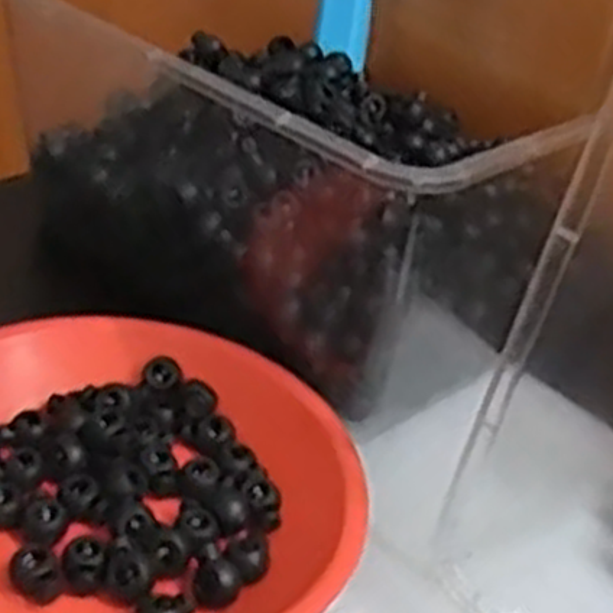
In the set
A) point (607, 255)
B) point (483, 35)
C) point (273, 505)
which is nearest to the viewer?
point (273, 505)

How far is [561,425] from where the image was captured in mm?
504

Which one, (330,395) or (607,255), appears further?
(607,255)

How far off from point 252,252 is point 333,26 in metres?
0.22

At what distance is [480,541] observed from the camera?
445mm

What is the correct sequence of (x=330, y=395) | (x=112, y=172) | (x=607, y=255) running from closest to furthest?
1. (x=330, y=395)
2. (x=112, y=172)
3. (x=607, y=255)

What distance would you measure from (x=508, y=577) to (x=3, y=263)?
356 mm

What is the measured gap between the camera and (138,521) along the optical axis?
0.42 m

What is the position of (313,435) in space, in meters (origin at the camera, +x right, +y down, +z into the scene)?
(0.002, 0.052, 0.459)

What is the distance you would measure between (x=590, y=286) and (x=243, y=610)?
1.088 ft

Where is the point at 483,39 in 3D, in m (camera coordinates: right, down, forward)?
(0.124, -0.188, 0.803)

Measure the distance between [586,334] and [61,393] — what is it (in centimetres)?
31.7

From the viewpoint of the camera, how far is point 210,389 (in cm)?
48.7

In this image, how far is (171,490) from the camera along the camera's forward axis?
17.63 inches

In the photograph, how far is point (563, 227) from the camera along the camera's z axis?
0.38 m

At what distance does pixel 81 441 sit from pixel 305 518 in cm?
9.4

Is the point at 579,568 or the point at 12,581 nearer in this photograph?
the point at 12,581

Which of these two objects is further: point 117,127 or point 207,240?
point 117,127

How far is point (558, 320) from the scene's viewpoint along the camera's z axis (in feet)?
2.15

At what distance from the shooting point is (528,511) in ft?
1.52

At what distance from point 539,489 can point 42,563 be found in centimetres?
20.5

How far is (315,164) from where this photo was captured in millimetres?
537

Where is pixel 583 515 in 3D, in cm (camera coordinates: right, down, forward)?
(11.3, 8.6, 47.5)
